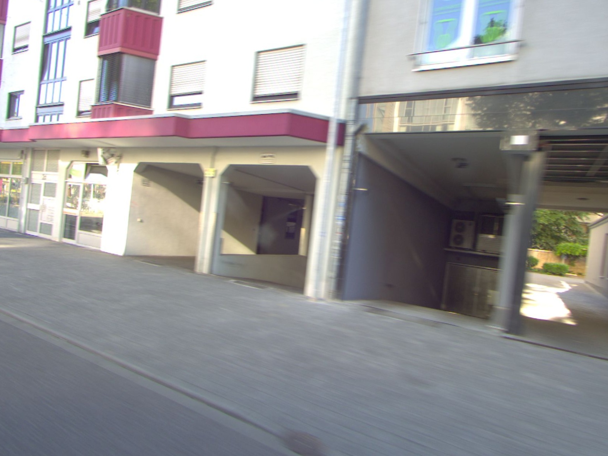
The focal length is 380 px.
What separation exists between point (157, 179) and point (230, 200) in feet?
12.4

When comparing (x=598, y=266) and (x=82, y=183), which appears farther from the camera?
(x=598, y=266)

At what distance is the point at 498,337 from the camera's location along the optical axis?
6.61 m

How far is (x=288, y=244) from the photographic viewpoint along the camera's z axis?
22.1 m

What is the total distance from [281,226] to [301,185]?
8.68 m

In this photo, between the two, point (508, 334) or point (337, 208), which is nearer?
point (508, 334)

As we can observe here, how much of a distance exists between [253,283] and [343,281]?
2562 millimetres

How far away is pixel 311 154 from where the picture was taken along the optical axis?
348 inches

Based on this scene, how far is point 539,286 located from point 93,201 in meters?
20.3

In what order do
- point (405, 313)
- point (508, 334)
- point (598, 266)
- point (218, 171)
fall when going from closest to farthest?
1. point (508, 334)
2. point (405, 313)
3. point (218, 171)
4. point (598, 266)

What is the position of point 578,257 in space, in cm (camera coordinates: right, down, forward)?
(2796, 287, 3854)

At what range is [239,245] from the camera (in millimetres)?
17097

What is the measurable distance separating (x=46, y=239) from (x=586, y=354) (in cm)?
1704

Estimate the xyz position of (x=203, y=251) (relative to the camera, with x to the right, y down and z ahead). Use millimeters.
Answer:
(-2736, 613, 10411)

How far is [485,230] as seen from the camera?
16907 mm

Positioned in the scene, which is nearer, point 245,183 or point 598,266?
point 245,183

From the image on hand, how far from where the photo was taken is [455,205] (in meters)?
18.5

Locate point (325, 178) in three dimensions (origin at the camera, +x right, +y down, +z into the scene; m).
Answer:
(0.47, -1.05, 8.49)

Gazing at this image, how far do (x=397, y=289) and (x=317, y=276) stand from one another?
4.86 metres

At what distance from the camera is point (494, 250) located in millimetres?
16669

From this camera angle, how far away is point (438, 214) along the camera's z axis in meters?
15.9

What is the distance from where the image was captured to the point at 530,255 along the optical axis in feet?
22.5

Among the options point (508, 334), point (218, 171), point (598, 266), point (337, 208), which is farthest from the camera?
point (598, 266)
